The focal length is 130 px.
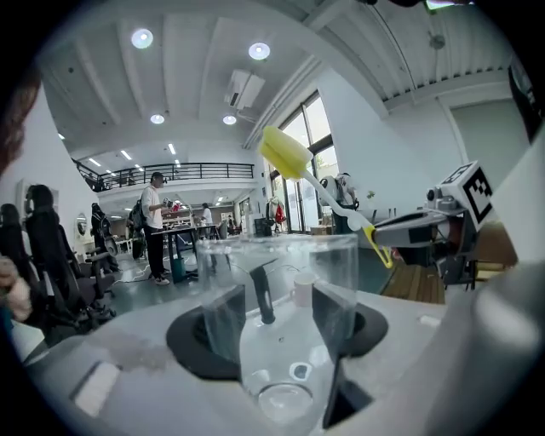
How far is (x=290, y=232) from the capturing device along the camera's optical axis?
477.4 centimetres

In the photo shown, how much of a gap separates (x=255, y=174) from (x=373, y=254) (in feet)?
18.66

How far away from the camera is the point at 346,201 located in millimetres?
1514

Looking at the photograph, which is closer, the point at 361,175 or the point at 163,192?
the point at 361,175

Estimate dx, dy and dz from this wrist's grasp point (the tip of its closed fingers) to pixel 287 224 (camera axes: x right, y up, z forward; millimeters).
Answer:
(447, -51, 4740)

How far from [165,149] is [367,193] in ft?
25.87

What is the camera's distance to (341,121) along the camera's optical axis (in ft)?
6.90

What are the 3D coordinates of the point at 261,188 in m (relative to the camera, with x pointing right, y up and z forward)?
(-0.614, 1.496, 5.671)

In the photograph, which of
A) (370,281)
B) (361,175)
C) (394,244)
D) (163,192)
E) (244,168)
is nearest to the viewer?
(394,244)

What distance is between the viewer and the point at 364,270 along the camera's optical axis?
4.748 feet

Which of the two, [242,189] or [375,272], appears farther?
[242,189]

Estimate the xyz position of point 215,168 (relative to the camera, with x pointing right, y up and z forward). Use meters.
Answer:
(-2.696, 2.393, 5.179)

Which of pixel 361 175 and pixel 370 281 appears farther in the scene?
pixel 361 175

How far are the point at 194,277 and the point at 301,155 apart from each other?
6.974 feet

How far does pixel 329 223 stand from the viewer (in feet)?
8.14

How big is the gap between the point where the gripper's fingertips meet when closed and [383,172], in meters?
2.53

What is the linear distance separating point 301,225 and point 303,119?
11.278 ft

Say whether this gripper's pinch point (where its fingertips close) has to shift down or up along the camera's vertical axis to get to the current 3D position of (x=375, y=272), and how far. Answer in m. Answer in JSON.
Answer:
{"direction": "down", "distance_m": 0.593}

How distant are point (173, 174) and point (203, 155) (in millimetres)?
1519

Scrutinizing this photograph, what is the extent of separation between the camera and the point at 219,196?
19.857ft

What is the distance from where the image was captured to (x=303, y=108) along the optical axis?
10.296 ft

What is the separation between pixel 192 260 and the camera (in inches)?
92.90

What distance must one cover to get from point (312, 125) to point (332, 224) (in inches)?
115.46

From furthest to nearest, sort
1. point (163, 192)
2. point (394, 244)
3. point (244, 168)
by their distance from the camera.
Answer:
point (244, 168) > point (163, 192) > point (394, 244)

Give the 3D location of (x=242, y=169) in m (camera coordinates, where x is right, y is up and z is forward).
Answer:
(-1.585, 2.522, 5.778)

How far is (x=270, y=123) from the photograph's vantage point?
410.6 centimetres

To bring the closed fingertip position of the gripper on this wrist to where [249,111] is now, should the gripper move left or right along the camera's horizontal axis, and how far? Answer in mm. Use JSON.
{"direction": "left", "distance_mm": 1032}
